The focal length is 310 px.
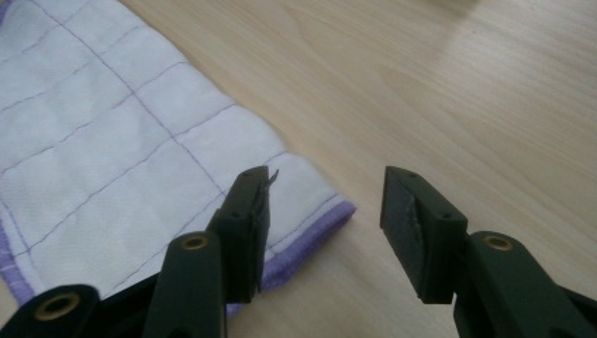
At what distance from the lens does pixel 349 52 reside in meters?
0.199

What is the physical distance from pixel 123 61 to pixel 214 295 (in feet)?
0.696

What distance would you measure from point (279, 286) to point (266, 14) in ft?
0.610

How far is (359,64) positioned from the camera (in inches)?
7.65

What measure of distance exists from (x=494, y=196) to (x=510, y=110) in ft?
0.184

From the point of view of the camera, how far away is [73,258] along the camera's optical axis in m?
0.148

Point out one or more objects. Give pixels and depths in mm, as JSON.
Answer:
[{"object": "towel", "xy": [106, 141], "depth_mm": 179}]

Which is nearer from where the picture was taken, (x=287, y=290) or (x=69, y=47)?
(x=287, y=290)

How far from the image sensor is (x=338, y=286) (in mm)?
135

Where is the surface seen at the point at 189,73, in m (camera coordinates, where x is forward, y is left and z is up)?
(0.199, 0.071, 0.062)

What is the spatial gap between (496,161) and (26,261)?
24.1cm

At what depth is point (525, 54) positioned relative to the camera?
0.621ft

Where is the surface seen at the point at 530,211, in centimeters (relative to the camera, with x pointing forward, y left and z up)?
(14.4, -11.0, -2.0)

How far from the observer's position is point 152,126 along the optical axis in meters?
0.182

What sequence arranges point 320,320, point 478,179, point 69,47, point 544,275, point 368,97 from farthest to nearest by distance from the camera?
point 69,47
point 368,97
point 478,179
point 320,320
point 544,275

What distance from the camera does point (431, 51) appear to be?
0.195 m

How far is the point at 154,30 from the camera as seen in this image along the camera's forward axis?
0.222 m
